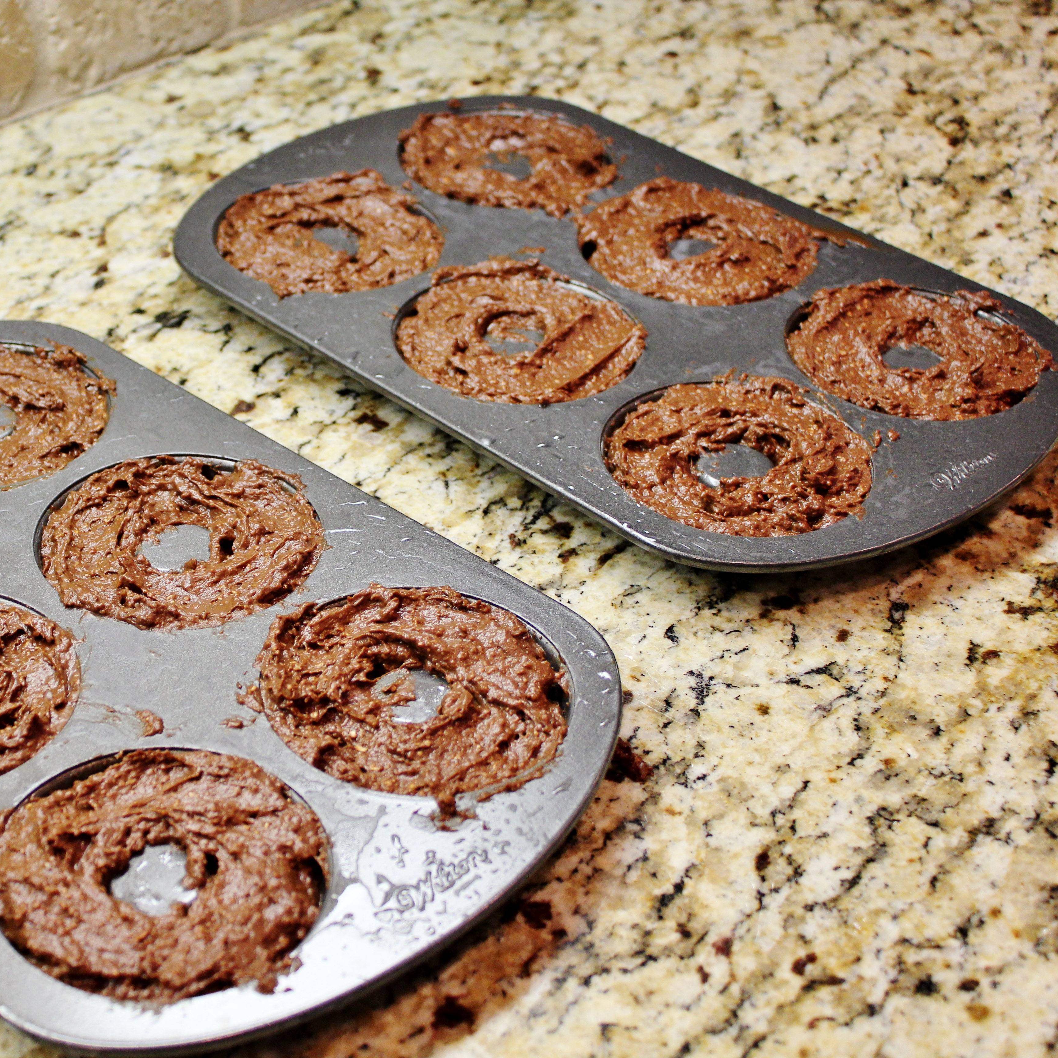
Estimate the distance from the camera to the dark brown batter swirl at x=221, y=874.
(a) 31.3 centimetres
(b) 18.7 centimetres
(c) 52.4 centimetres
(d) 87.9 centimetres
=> (c) 52.4 centimetres
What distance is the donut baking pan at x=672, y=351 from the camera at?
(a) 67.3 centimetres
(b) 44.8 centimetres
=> (a) 67.3 centimetres
